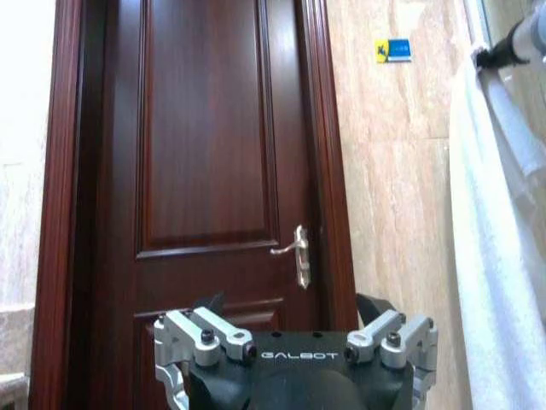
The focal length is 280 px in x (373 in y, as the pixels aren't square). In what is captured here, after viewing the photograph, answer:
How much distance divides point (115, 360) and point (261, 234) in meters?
0.507

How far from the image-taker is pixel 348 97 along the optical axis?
35.00 inches

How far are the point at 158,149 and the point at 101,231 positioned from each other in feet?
0.844

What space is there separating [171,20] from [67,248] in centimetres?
68.2

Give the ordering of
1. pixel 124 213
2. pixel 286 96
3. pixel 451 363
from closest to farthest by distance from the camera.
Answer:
1. pixel 451 363
2. pixel 124 213
3. pixel 286 96

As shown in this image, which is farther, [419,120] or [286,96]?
[286,96]

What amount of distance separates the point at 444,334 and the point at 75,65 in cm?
122.2

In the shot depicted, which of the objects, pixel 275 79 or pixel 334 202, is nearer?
pixel 334 202

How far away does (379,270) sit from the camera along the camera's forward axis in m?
0.805

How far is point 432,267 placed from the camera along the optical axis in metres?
0.814

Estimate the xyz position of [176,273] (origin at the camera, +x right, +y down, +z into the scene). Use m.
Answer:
(-0.314, 0.155, 0.848)

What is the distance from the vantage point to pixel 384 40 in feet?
3.054

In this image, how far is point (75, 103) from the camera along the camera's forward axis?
787mm

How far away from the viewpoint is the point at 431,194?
85.0cm

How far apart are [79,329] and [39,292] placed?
11.8 centimetres

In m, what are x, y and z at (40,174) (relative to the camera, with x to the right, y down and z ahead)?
(-0.664, -0.067, 0.761)

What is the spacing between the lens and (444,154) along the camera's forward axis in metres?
0.869

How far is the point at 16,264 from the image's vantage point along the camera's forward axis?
0.716 metres

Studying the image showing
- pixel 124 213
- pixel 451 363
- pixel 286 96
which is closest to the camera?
pixel 451 363

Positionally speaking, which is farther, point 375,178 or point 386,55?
point 386,55

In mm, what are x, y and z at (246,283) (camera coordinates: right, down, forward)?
(-97, 179, 862)

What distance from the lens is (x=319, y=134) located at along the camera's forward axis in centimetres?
86.2

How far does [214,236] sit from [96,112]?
47.7 cm
